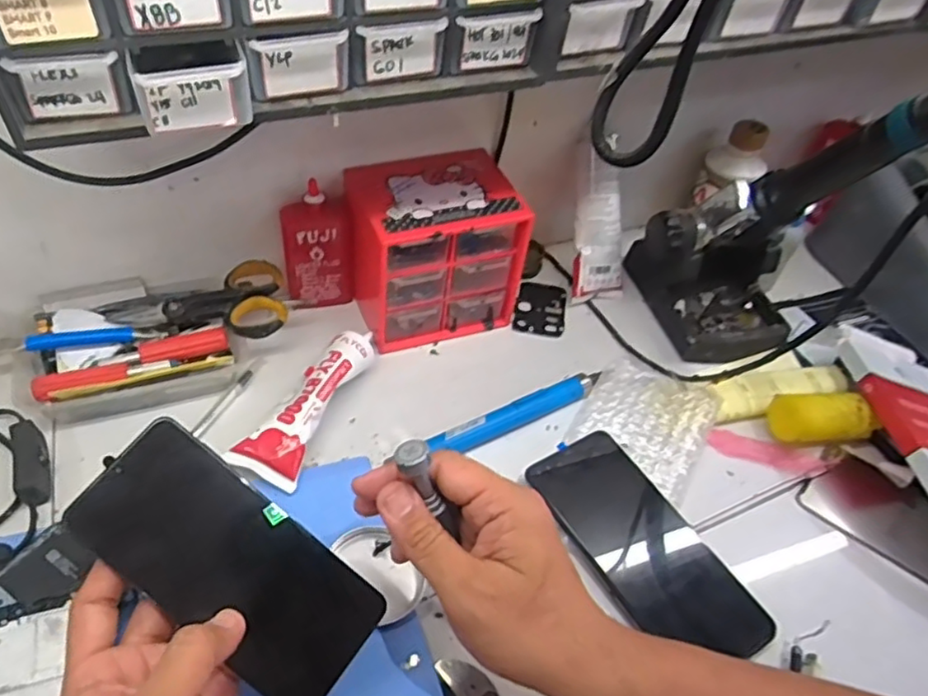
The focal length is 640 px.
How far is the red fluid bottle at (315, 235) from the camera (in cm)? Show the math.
Edges: (310, 178), (323, 306)
Real size across the view ≈ 10.8 cm
Size in pixels = √((323 − 310)² + (306 − 178)²) = 129 px
Distance from the camera = focal length × real size / size in pixels = 640 × 10.8 / 129 = 53.6 cm
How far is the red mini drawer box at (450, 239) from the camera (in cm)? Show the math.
Edges: (438, 154), (438, 342)
Real size across the view ≈ 16.1 cm
Size in pixels = 342 − 154 = 188 px
Distance from the camera = focal length × real size / size in pixels = 640 × 16.1 / 188 = 54.8 cm
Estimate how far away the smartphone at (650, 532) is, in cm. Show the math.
Edges: (562, 448), (748, 658)
Real size across the view ≈ 18.7 cm
Size in pixels = √((748 − 562)² + (658 − 448)²) = 281 px
Distance from the camera = focal length × real size / size in pixels = 640 × 18.7 / 281 = 42.6 cm
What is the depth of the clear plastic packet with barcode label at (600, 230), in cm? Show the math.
Edges: (587, 140), (587, 299)
Real size across the view ≈ 14.0 cm
Size in pixels = 299 − 140 = 159 px
Distance from the camera = focal length × real size / size in pixels = 640 × 14.0 / 159 = 56.4 cm
